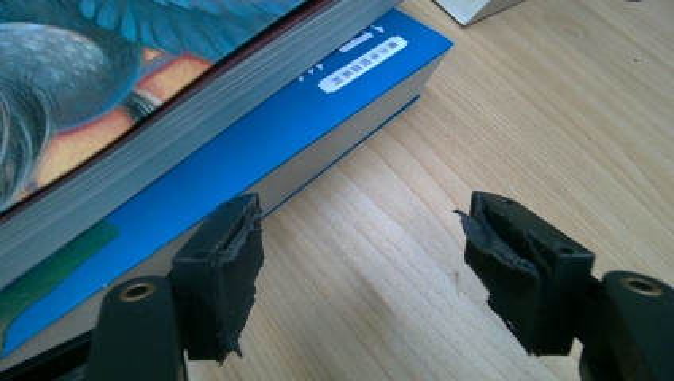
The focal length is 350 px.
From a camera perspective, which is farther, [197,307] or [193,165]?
[193,165]

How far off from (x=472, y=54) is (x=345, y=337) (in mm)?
174

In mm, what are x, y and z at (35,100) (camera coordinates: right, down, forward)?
(-75, -22, 85)

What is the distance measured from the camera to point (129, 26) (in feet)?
0.331

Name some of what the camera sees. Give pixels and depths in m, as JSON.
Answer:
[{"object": "colourful book", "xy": [120, 88], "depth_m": 0.089}, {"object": "blue book", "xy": [239, 135], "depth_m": 0.112}]

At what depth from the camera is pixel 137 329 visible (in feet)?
0.175

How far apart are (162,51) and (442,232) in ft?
0.399

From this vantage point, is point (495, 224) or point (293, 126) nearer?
point (495, 224)

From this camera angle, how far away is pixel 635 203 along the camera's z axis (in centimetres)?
17.4

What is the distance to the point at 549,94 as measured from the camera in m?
0.200

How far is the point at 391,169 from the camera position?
15.8cm

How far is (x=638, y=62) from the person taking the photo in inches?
9.04

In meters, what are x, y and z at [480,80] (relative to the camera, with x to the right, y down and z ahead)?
(0.082, -0.063, 0.195)

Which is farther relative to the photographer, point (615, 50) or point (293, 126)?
point (615, 50)

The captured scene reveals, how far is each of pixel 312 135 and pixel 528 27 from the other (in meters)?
0.196

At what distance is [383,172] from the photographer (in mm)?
157

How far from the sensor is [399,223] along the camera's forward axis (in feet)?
0.481
